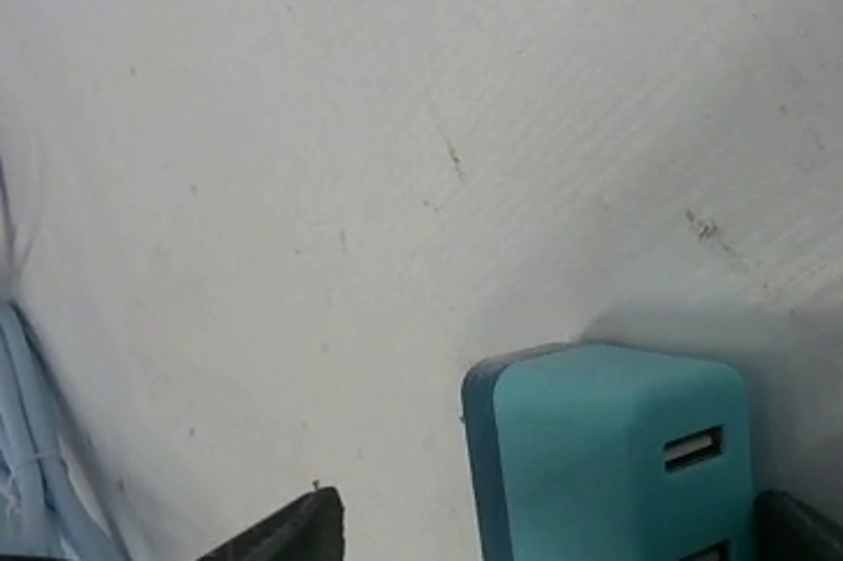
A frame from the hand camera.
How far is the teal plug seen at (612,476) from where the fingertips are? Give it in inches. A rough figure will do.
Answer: roughly 1 inch
